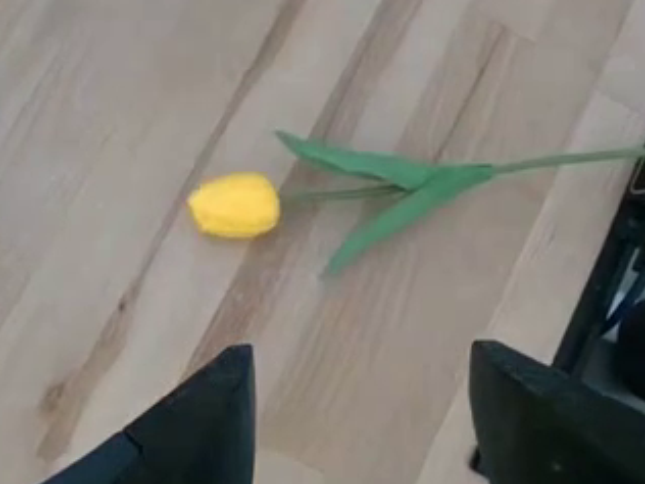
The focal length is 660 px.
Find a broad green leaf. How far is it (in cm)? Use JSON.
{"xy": [458, 178], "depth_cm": 38.0}
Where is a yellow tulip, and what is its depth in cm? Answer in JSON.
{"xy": [235, 201], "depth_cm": 33.1}
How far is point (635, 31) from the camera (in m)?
0.416
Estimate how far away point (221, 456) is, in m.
0.079
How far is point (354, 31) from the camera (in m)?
0.384
